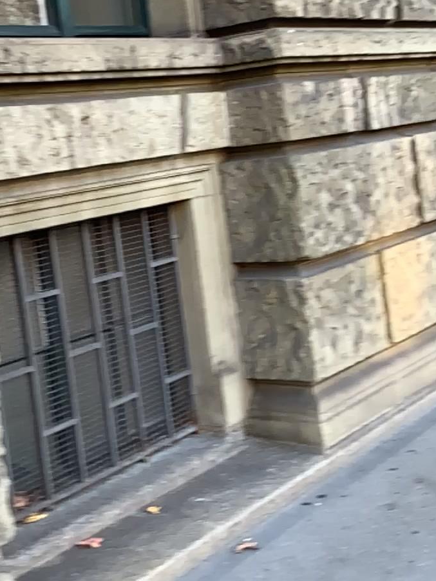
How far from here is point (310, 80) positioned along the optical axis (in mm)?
4419

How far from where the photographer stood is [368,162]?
468 centimetres

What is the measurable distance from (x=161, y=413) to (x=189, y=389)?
17cm

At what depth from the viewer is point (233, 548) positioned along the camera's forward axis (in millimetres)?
3640

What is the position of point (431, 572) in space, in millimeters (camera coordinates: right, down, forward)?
(679, 894, 3375)

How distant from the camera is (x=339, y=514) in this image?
386cm

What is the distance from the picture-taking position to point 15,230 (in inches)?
137

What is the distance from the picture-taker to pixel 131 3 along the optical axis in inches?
172

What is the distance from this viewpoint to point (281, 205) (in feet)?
14.1

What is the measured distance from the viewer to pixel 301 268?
441 centimetres

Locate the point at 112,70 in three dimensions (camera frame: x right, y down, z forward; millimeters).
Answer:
(-388, -810, 3716)

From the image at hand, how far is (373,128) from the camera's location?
4.70 meters

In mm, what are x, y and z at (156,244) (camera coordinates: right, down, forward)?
(-257, -192, 4245)
